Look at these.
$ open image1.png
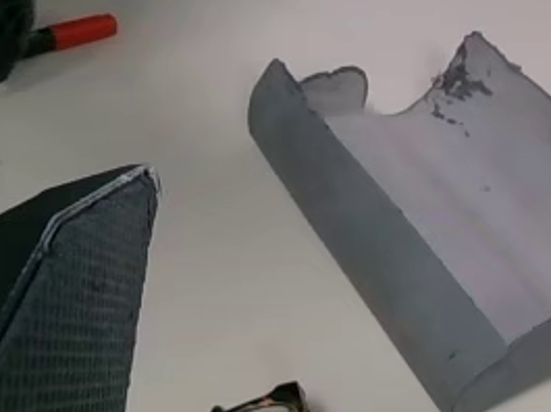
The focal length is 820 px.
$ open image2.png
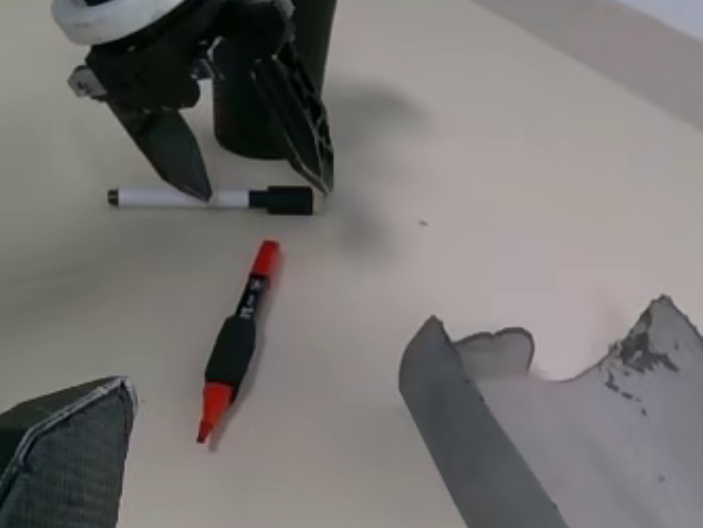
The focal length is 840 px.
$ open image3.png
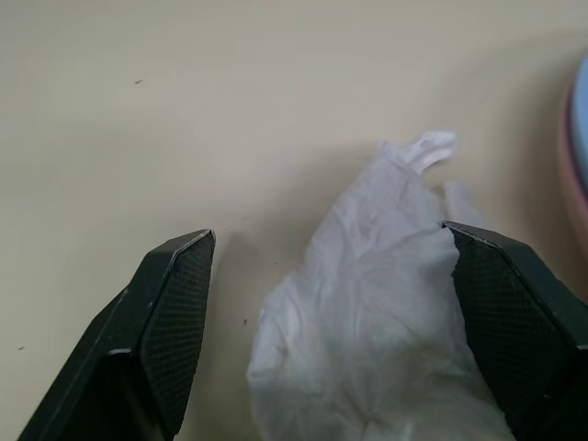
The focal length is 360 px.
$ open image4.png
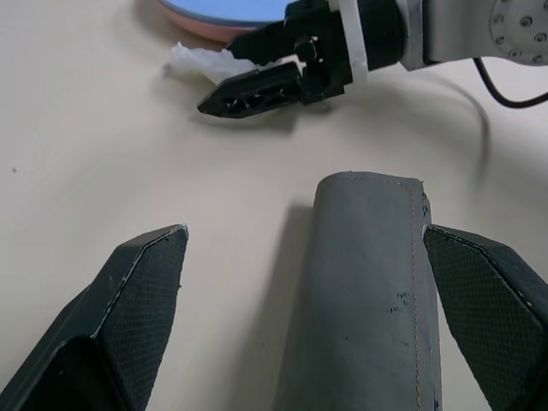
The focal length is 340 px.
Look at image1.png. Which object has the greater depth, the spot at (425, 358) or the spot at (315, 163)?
It would be the spot at (315, 163).

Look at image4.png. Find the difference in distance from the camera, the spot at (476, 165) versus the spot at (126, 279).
Roughly 170 millimetres farther from the camera.

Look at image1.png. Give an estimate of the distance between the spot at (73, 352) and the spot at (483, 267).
Around 244 millimetres, point to point.

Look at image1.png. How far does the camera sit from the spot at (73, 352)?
Looks like 78 millimetres.

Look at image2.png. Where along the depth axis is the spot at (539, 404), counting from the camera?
It's 331 millimetres away.

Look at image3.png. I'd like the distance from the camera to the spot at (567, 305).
Close to 60 millimetres.

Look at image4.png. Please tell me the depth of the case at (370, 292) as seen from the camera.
Roughly 138 millimetres from the viewpoint.

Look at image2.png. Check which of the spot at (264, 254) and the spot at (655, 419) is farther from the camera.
Farther: the spot at (264, 254)

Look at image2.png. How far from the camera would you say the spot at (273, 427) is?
303 millimetres or so.

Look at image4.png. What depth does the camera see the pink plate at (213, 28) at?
I'd say 281 millimetres.

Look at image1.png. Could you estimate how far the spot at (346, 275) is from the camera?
Approximately 296 millimetres.

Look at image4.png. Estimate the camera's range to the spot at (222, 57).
I'd say 254 millimetres.

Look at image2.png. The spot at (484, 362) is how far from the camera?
The camera is 332 millimetres from the spot at (484, 362).

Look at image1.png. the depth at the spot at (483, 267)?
302 millimetres, roughly.

